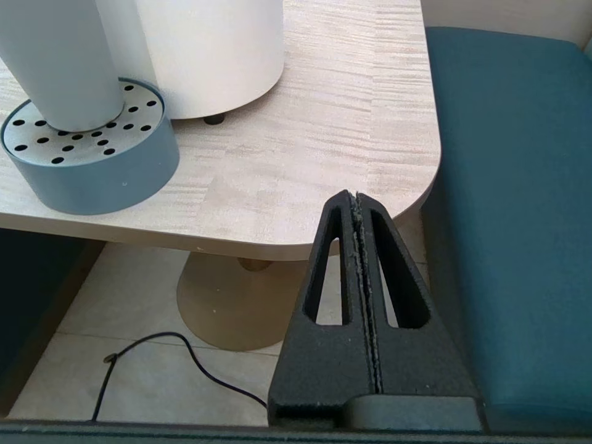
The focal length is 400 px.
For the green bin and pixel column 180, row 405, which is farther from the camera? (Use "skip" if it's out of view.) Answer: skip
Is it more than 5 inches from the camera to the drip tray? Reply YES or NO. (Use "skip" if it's out of view.) Answer: YES
please estimate depth for pixel column 480, row 203
Use inches. Roughly is fine. Answer: Estimated at 29 inches.
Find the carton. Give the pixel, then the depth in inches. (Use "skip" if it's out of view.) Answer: skip
I want the depth gap: how far behind pixel column 535, row 150 is pixel column 163, row 257 (inches)? Roughly is fine. Answer: The gap is 13 inches.
